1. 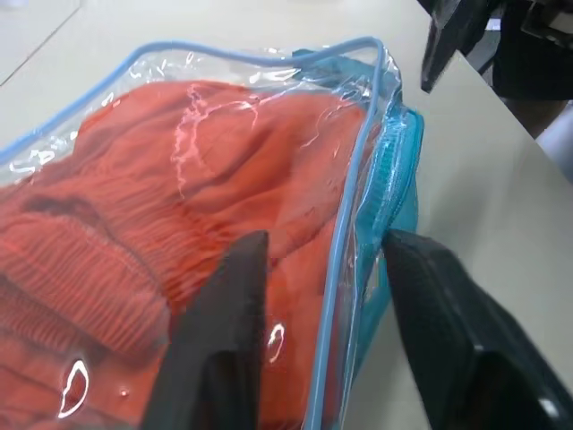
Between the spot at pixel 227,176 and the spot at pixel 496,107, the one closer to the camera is the spot at pixel 227,176.
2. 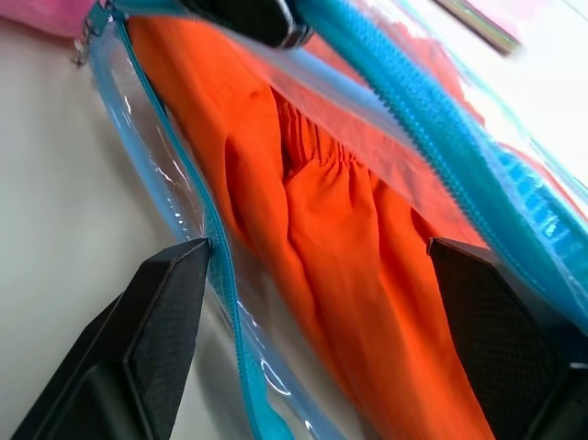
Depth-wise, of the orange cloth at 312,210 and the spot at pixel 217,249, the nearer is the spot at pixel 217,249.
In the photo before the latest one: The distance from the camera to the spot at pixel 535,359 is 6 centimeters.
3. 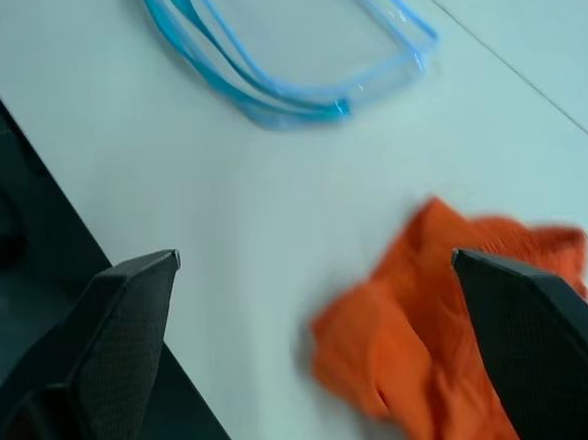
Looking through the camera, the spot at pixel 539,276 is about 7 centimeters away.
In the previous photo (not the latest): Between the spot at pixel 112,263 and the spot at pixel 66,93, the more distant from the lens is the spot at pixel 66,93.
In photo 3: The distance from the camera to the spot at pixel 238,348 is 20 centimeters.
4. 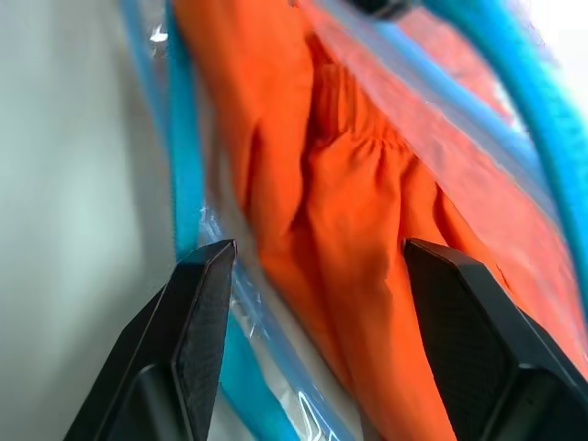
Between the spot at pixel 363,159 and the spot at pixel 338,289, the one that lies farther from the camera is the spot at pixel 363,159.
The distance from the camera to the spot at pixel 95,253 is 11 centimeters.
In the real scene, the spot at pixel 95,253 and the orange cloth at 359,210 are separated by 8 centimeters, point to point.
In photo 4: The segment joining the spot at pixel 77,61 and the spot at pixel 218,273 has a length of 10 centimeters.
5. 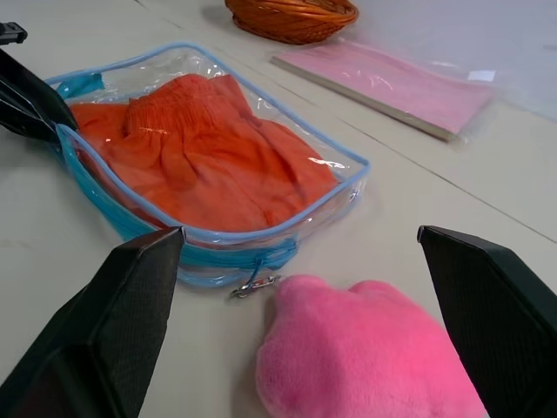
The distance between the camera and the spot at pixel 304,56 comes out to 54 centimeters.
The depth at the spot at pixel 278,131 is 30 centimeters.
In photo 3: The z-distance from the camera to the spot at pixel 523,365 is 8 centimeters.
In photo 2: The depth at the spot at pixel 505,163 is 6 centimeters.
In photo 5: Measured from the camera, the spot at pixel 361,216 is 27 centimeters away.
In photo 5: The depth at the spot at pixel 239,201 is 23 centimeters.
